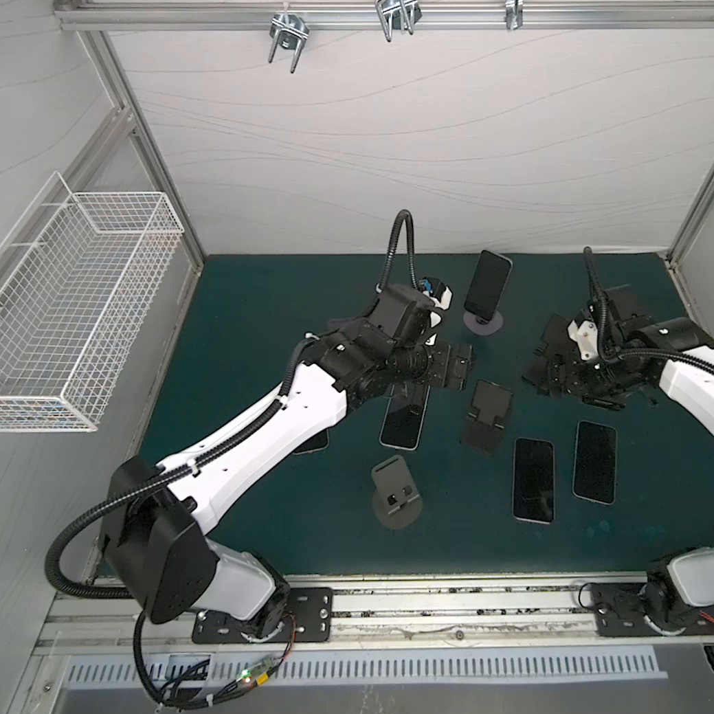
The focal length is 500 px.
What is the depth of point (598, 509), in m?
0.86
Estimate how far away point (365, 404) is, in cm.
56.0
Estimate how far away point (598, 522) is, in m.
0.84
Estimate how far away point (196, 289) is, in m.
1.19
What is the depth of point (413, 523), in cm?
84.1
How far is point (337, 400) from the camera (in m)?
0.52
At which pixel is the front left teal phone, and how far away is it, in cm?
(593, 443), 92.2 cm
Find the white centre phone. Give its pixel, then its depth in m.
(391, 432), 0.934 m
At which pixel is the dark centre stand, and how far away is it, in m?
(486, 420), 0.915 m
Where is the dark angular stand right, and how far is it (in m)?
(548, 367), 0.762 m
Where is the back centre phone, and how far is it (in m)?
(492, 273), 1.008 m
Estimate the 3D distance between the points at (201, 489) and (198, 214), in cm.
89.2
